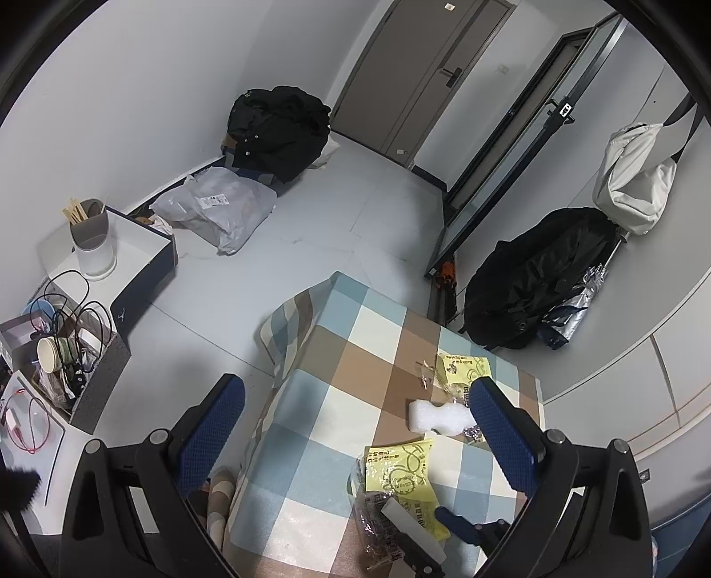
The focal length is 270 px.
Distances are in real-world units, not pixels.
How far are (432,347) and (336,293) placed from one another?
0.151 m

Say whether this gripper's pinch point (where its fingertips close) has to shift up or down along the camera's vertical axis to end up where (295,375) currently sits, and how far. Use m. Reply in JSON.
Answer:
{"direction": "down", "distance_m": 0.037}

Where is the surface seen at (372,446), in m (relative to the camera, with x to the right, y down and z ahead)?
(0.017, 0.143, 0.247)

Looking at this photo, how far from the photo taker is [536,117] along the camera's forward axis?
0.861 m

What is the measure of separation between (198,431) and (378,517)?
0.222m

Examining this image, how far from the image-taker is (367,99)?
1838 mm

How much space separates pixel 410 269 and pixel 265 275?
2.168 feet

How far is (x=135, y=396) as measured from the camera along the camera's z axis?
1.520 feet

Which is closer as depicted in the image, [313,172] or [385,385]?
[385,385]

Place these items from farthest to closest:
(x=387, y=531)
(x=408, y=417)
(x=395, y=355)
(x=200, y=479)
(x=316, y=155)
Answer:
(x=316, y=155) → (x=395, y=355) → (x=408, y=417) → (x=387, y=531) → (x=200, y=479)

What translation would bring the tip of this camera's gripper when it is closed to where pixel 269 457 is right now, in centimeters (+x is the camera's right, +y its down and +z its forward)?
(-7.3, 9.8, 7.1)

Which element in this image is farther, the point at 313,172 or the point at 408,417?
the point at 313,172

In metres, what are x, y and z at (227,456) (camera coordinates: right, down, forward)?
(-0.289, 0.350, 0.503)

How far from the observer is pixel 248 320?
28.78 inches

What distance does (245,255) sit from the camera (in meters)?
0.857

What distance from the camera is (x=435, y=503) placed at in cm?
21.2

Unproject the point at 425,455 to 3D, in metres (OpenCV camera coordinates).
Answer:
(0.073, 0.158, 0.245)

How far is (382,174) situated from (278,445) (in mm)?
1967

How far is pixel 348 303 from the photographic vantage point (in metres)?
0.347

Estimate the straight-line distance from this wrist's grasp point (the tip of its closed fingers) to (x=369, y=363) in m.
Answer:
0.181

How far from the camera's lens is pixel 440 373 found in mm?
335

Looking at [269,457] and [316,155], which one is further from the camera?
[316,155]

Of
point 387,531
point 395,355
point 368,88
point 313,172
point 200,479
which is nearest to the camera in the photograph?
point 200,479

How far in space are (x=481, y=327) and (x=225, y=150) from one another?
1235 millimetres

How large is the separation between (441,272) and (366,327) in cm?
93.3

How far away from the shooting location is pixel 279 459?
204 millimetres

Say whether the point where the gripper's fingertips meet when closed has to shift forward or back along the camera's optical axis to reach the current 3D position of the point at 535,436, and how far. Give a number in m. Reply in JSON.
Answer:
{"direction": "back", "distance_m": 0.067}
